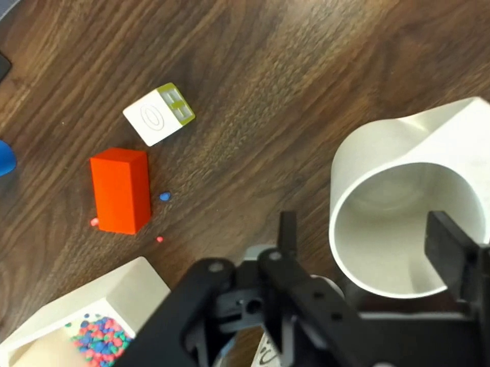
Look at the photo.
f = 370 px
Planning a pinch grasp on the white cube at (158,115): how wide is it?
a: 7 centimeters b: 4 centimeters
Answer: b
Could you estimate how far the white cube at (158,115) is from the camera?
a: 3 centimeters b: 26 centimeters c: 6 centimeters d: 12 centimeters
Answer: b
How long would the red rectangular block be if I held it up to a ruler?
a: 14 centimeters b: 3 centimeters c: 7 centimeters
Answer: c
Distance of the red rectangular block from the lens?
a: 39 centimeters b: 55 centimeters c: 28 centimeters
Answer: c
